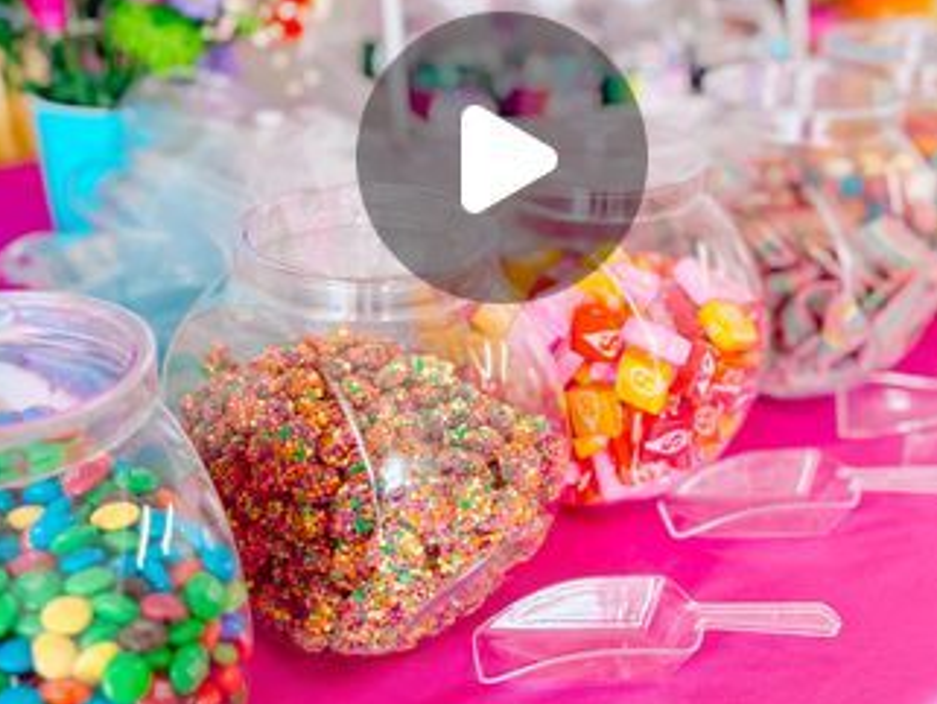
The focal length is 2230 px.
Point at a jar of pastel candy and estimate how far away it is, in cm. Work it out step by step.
Location: (366, 427)
Opposite edges: (272, 205), (442, 626)
Span in the image = sqrt((442 - 272)^2 + (626 - 205)^2) = 454 px
Physical span ≈ 18.9 cm
Depth = focal length * physical span / span in the image = 2230 * 18.9 / 454 = 92.8 cm
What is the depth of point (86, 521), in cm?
81.6
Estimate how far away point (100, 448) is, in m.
0.82
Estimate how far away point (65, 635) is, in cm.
79.6
